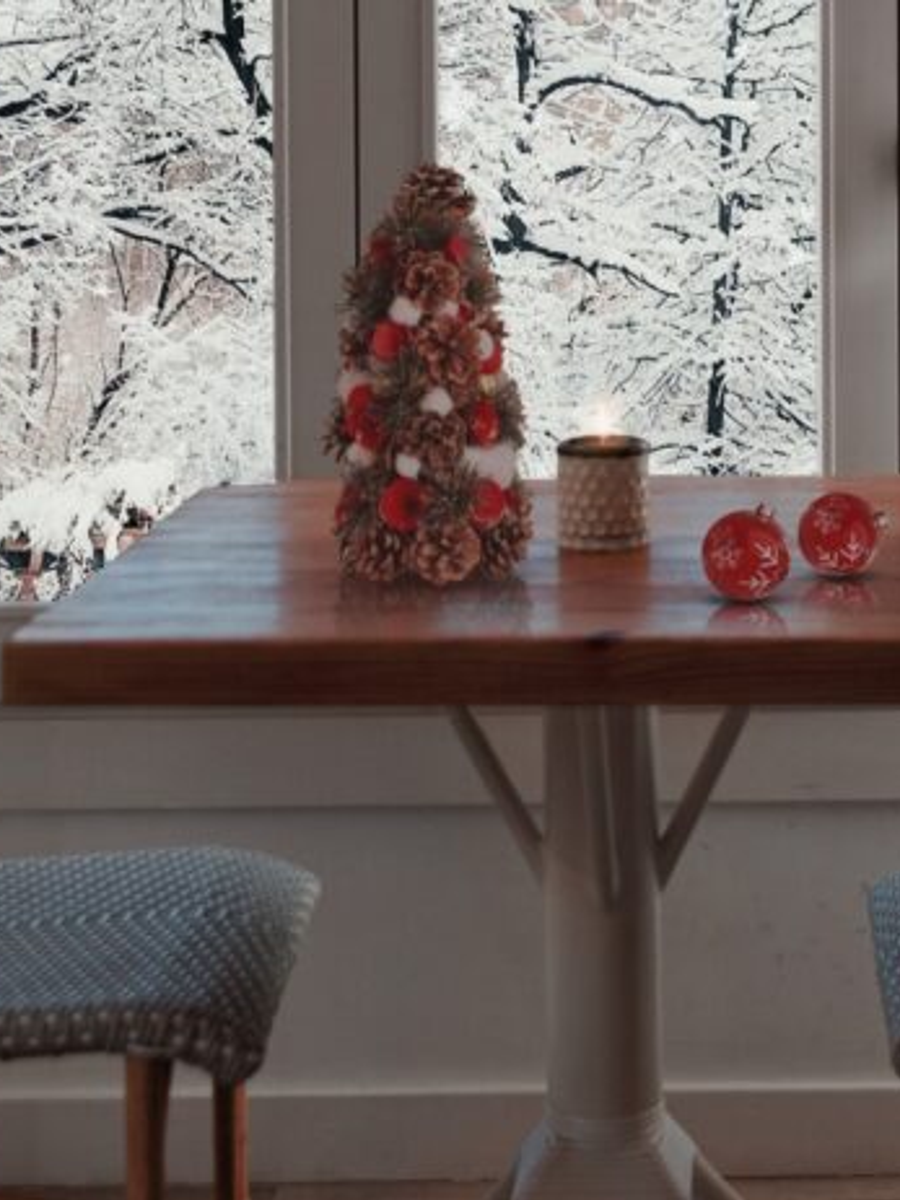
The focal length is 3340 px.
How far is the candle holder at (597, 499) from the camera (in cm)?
255.1
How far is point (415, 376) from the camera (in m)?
2.385
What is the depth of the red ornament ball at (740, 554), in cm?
228.7
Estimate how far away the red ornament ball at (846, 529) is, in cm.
241.4
